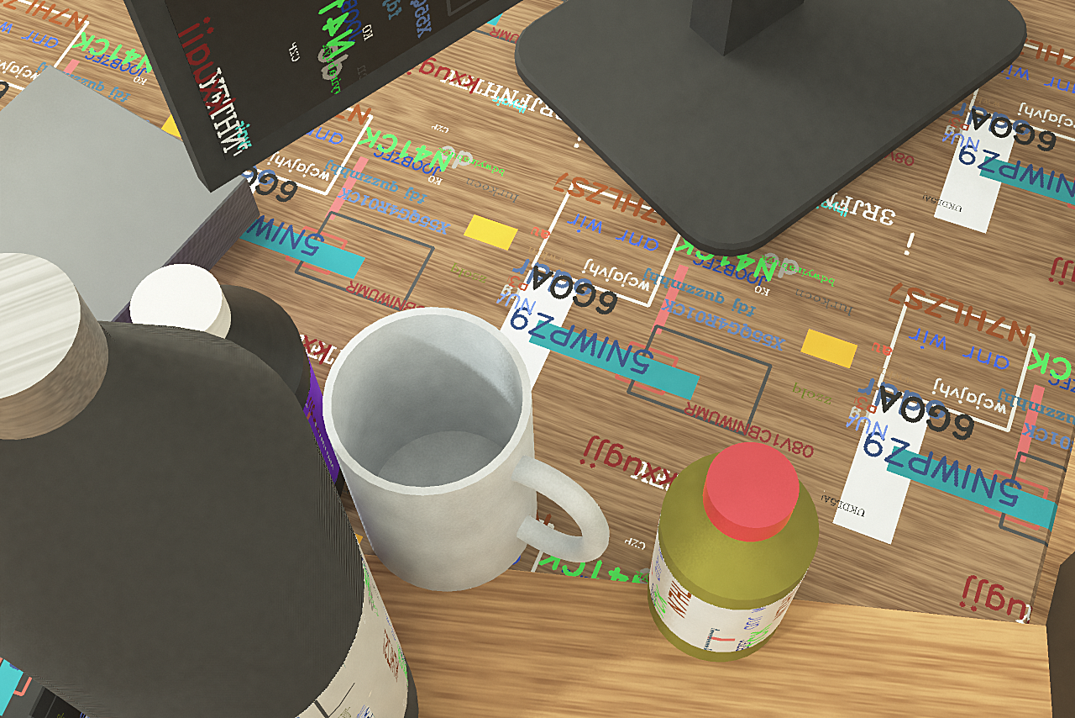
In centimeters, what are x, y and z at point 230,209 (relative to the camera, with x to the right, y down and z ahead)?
(-14.0, -6.8, 58.9)

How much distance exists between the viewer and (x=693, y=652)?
0.506m

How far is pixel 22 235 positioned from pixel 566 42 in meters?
0.274

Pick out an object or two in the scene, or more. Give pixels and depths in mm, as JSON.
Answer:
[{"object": "bottle", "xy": [731, 551], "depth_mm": 430}]

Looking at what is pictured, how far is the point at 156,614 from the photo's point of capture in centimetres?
26.9

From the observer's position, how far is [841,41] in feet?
2.115

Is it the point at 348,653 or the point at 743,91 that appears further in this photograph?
the point at 743,91

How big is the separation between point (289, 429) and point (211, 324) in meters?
0.135

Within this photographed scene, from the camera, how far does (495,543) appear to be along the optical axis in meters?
0.496

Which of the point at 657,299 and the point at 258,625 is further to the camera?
the point at 657,299

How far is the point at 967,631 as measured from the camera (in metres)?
0.514

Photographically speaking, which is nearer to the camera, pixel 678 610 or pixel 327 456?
pixel 678 610

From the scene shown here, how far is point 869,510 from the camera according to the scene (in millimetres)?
539

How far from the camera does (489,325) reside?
463 millimetres

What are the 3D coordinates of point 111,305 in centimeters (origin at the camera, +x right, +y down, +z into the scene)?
(-18.3, -2.3, 55.7)

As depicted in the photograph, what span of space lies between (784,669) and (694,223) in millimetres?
206

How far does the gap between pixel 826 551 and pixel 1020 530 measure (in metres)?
0.081

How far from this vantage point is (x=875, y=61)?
2.094 feet
